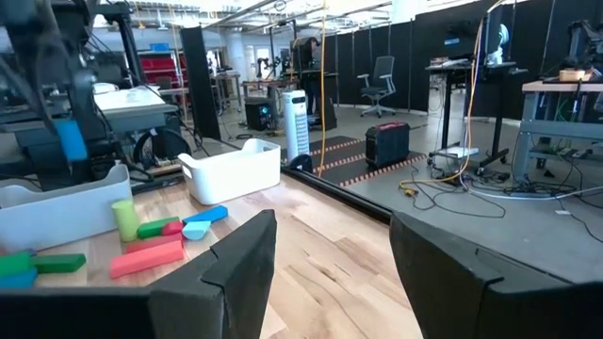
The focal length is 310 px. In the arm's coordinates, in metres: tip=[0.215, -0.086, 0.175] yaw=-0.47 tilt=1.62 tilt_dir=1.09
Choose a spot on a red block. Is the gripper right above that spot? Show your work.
Red block: at (157, 255)
Going straight down, the gripper lands: below the picture
Error right in the picture ~ -0.224 m
Error up in the picture ~ 0.265 m
Picture right, in the arm's axes = (cos(yaw), sin(yaw)) = (cos(-0.47), sin(-0.47)) = (0.892, -0.453)
Picture up, in the arm's axes = (-sin(yaw), cos(yaw)) = (0.453, 0.892)
Move = error right * picture right + error up * picture up = -0.224 * (0.892, -0.453) + 0.265 * (0.453, 0.892) = (-0.080, 0.338) m
Goal = tip + move = (0.215, -0.086) + (-0.080, 0.338) = (0.135, 0.252) m
Distance to move = sqrt((-0.080)**2 + 0.338**2) = 0.347 m
Lined up (within 0.02 m)? 0.347 >= 0.02, so no
